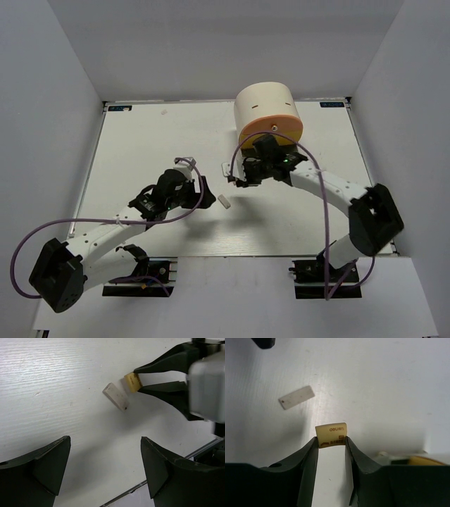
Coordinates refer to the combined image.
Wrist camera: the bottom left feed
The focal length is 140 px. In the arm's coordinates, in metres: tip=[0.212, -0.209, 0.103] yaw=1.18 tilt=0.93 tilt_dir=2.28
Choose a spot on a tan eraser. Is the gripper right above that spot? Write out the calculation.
Tan eraser: at (133, 381)
Going straight down, the gripper lands at: (78, 429)
Offset right in the image: about 0.088 m
Offset up in the image: about 0.081 m
Image right, in the arm's axes = (cos(yaw), sin(yaw)) = (cos(1.18), sin(1.18)) = (0.381, 0.925)
Image up, in the arm's axes = (-sin(yaw), cos(yaw)) = (-0.925, 0.381)
Move = offset right * image right + offset up * image up = 0.088 * (0.381, 0.925) + 0.081 * (-0.925, 0.381) = (-0.041, 0.112) m
Goal = tip + move = (0.212, -0.209) + (-0.041, 0.112) = (0.171, -0.097) m
Distance to move = sqrt((-0.041)^2 + 0.112^2) = 0.119 m
Lined up (within 0.02 m)? 0.119 >= 0.02, so no
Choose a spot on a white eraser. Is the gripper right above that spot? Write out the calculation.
White eraser: at (116, 396)
Going straight down, the gripper lands at: (78, 429)
Offset right in the image: about 0.064 m
Offset up in the image: about 0.055 m
Image right, in the arm's axes = (cos(yaw), sin(yaw)) = (cos(1.18), sin(1.18)) = (0.381, 0.925)
Image up, in the arm's axes = (-sin(yaw), cos(yaw)) = (-0.925, 0.381)
Move = offset right * image right + offset up * image up = 0.064 * (0.381, 0.925) + 0.055 * (-0.925, 0.381) = (-0.026, 0.080) m
Goal = tip + move = (0.212, -0.209) + (-0.026, 0.080) = (0.186, -0.129) m
Distance to move = sqrt((-0.026)^2 + 0.080^2) = 0.084 m
Lined up (within 0.02 m)? 0.084 >= 0.02, so no
